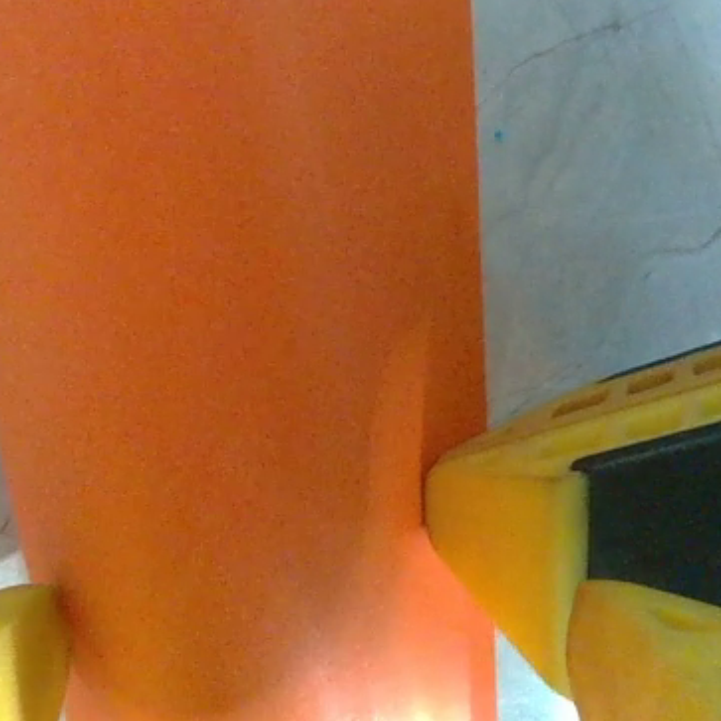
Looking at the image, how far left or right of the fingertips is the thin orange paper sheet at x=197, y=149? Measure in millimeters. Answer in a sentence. Measured sideways from the fingers, the position of the thin orange paper sheet at x=197, y=149 is 13 mm left.
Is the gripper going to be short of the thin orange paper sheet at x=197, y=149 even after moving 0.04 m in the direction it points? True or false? False.
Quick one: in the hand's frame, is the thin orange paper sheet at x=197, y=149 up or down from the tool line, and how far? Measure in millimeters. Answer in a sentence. For the arm to point straight at the thin orange paper sheet at x=197, y=149, its up/down shift in the gripper's frame is 52 mm up.
